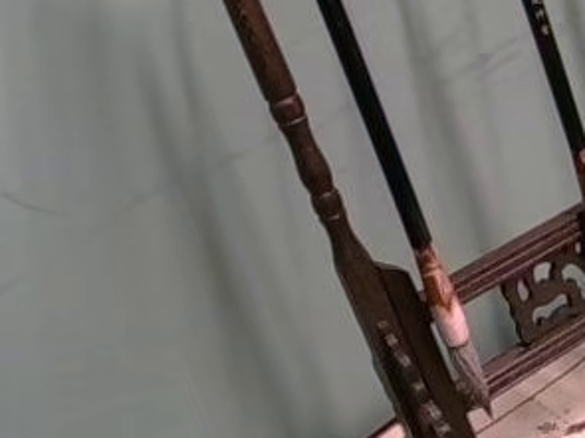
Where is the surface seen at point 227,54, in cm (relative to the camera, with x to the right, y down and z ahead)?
(-2.7, -6.8, 31.9)

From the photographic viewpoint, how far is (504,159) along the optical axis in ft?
1.165

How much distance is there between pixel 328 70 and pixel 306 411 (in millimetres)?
154

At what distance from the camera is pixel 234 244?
1.106ft

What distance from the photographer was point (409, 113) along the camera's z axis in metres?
0.341

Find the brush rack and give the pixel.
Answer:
(270, 70)

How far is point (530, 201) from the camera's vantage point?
1.173ft

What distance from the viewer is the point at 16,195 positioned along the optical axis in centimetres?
31.1

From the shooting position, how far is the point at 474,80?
0.349m

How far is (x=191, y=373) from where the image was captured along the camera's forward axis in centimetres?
34.6

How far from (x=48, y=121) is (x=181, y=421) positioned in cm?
14.1

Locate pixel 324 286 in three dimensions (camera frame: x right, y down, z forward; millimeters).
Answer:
(14, 29, 352)

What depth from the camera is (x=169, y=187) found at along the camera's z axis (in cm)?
32.4

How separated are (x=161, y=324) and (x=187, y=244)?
3.6cm

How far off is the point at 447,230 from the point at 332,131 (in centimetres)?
6.9
